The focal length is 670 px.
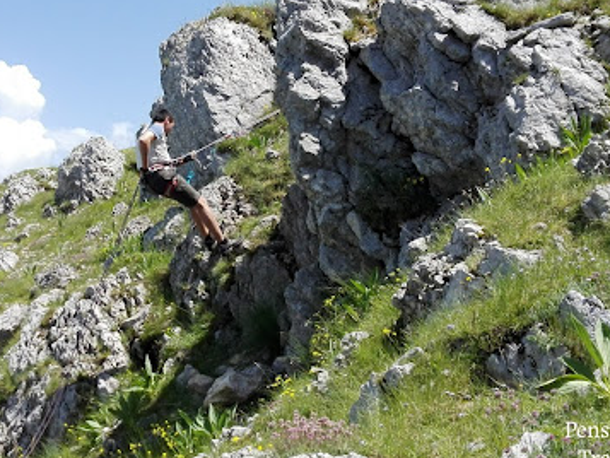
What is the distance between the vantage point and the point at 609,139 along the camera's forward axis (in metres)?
9.93

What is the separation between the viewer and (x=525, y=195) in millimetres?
9986

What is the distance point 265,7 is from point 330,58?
9246mm

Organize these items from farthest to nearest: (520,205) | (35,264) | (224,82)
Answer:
(35,264), (224,82), (520,205)

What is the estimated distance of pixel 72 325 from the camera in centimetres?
1607

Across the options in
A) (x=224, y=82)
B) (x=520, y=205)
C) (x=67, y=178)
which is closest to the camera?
(x=520, y=205)

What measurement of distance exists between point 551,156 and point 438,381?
5.07m

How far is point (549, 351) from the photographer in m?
6.95

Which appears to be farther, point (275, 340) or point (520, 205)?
point (275, 340)

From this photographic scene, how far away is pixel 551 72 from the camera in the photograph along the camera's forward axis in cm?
1142

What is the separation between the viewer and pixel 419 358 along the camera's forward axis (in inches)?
305

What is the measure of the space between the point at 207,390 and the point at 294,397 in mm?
4021

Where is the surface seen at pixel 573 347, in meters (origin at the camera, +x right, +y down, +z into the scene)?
(2.63, 1.16, 6.87)

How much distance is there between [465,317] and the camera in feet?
25.8

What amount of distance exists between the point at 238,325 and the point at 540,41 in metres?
8.20

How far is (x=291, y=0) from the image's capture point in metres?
14.6

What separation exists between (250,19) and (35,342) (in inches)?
474

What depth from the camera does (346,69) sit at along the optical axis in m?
13.9

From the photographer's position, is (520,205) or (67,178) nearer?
(520,205)

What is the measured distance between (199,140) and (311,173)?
23.3 feet

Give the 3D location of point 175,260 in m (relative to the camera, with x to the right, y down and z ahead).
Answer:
(-3.29, 0.80, 16.68)

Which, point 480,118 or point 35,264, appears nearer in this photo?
point 480,118

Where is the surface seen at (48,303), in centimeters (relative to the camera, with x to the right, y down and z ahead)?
(-748, 217, 1900)
